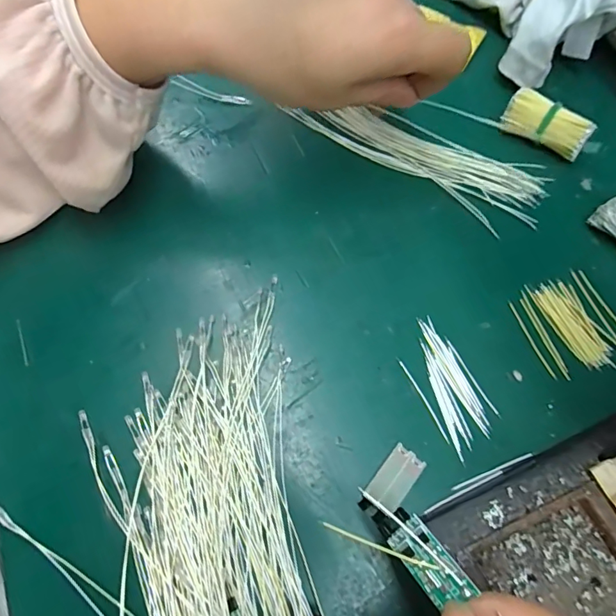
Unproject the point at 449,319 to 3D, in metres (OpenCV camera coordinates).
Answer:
(0.078, 0.006, 0.263)

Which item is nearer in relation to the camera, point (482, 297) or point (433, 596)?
point (433, 596)

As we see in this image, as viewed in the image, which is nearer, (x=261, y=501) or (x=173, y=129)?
(x=261, y=501)

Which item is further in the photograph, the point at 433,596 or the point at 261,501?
the point at 261,501

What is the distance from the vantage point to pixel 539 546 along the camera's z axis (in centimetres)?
21.9

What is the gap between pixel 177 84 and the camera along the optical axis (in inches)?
12.20

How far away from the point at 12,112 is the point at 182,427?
164 millimetres

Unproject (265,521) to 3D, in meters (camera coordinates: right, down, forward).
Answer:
(-0.020, 0.098, 0.211)

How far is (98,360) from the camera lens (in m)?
0.242

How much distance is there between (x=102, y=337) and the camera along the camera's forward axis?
0.247 metres

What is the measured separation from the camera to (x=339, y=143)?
0.304 meters

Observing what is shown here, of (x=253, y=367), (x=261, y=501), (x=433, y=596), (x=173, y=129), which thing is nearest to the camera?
(x=433, y=596)

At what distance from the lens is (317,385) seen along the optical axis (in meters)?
0.246

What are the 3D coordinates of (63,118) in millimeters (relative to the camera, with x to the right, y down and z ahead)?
(-114, -88, 206)

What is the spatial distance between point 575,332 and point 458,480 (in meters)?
0.104

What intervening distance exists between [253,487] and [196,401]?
0.165 feet

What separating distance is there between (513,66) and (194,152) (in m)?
0.217

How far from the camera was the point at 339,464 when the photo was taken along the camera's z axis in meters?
0.230

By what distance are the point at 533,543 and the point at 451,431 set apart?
0.192 feet

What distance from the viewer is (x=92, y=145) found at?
220 mm

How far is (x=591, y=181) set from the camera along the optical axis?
304 mm

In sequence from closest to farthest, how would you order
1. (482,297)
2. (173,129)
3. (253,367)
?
(253,367) < (482,297) < (173,129)
